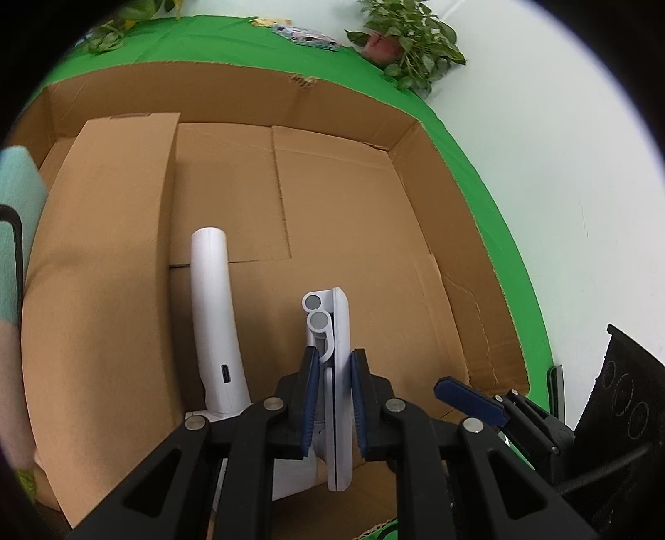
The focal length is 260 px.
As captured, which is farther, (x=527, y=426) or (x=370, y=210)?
(x=370, y=210)

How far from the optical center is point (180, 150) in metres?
0.184

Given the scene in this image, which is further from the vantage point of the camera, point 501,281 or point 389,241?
point 501,281

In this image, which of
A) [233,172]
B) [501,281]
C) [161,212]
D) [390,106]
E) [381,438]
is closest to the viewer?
[381,438]

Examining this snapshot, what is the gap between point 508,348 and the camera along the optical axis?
0.212 metres

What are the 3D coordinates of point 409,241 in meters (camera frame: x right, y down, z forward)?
(0.086, -0.053, 0.280)

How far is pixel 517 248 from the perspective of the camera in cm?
53.9

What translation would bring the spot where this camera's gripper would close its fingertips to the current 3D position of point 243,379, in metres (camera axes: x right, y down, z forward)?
(-0.048, 0.014, -0.009)

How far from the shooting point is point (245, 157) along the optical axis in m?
0.216

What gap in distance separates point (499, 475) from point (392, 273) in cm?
21.5

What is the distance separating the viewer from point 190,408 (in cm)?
12.7

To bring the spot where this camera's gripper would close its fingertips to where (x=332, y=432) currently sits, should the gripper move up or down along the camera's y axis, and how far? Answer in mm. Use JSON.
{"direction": "down", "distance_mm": 34}

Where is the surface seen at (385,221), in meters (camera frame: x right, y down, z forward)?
(0.057, -0.074, 0.272)

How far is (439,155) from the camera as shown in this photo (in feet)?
0.859

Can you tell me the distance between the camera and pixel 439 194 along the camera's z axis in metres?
0.272

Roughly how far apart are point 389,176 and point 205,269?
0.887ft

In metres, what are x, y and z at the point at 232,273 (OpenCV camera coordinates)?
(-0.075, -0.010, 0.174)

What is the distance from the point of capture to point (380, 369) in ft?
0.670

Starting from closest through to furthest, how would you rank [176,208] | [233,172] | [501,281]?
[176,208] → [233,172] → [501,281]

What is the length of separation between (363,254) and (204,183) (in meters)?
0.162

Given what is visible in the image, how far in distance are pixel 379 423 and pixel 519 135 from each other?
0.781 m

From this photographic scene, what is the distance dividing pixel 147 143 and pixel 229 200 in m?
0.093

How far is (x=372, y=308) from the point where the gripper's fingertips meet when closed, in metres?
0.099

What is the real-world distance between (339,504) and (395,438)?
96 mm

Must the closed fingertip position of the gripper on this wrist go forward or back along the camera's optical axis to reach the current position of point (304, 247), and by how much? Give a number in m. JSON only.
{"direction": "forward", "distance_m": 0.081}

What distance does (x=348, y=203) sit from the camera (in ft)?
0.839

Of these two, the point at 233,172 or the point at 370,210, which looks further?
the point at 370,210
